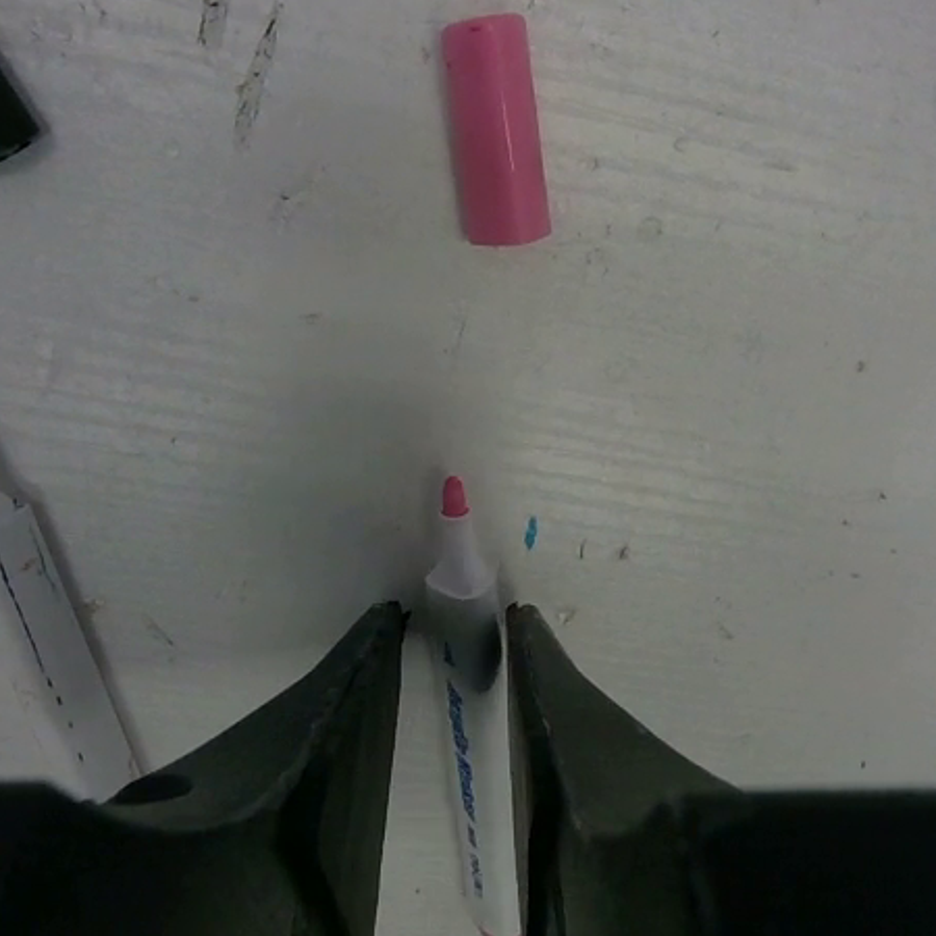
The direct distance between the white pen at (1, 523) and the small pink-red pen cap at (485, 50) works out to 10 cm.
